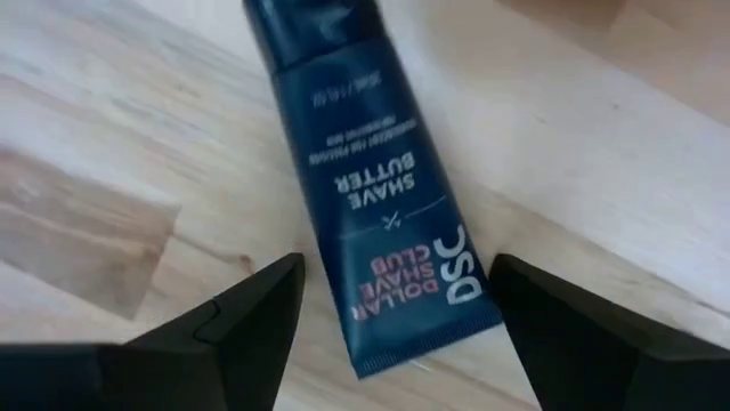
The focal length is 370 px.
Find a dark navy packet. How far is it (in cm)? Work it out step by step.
Location: (406, 277)
Endpoints: (304, 188), (432, 145)
Size in the image = sqrt((432 - 304)**2 + (188 - 145)**2) = 135 px
True size ~ 3.1 cm
Depth = focal length * true size / size in the image = 370 * 3.1 / 135 = 8.5 cm
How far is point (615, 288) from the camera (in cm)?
9.5
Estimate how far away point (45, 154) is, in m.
0.092
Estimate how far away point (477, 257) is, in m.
0.087
